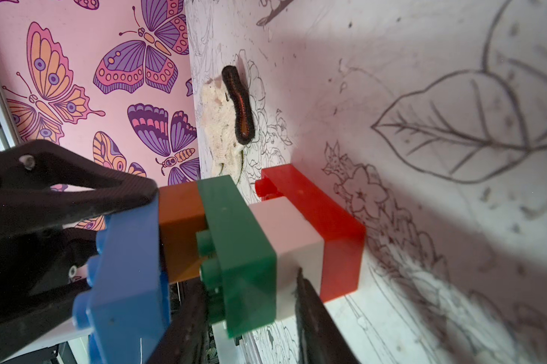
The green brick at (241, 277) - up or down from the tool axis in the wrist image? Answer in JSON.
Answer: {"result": "up"}
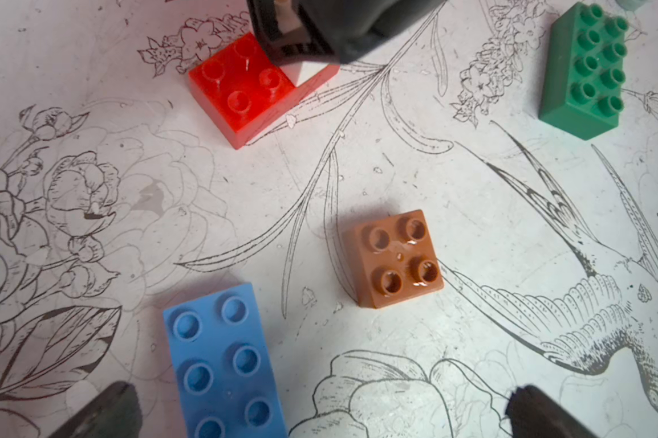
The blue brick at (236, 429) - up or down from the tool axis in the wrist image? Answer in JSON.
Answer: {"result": "down"}
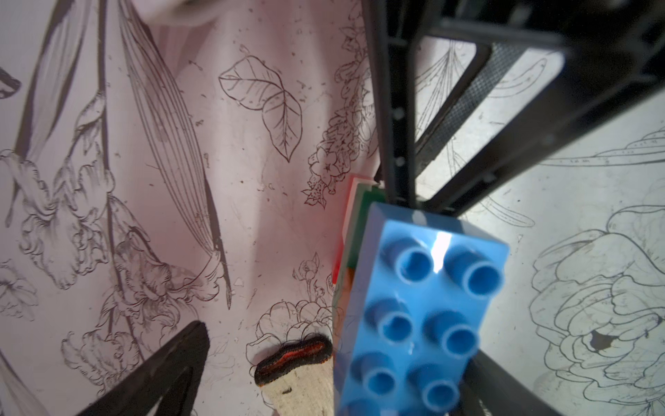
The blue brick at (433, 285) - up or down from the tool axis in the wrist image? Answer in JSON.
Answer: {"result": "up"}
